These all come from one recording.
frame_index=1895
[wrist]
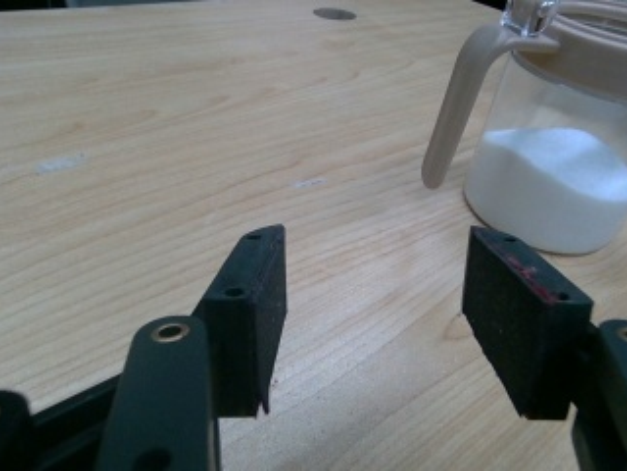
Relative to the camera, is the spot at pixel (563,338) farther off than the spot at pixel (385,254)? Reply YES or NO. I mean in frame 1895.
NO
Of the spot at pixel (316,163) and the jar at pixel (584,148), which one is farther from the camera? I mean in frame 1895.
the spot at pixel (316,163)
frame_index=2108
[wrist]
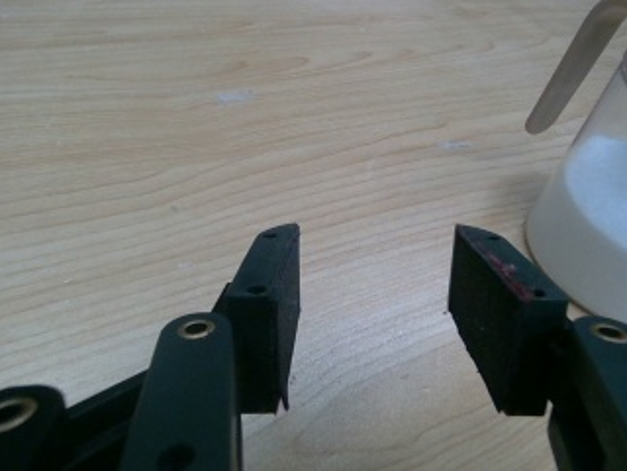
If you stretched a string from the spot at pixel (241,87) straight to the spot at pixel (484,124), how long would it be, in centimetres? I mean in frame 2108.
14.5 cm
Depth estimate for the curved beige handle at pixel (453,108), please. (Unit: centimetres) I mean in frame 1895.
17.0 cm
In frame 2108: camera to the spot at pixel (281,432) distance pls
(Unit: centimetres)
12.1 cm
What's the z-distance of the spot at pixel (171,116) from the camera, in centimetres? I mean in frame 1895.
27.0 cm
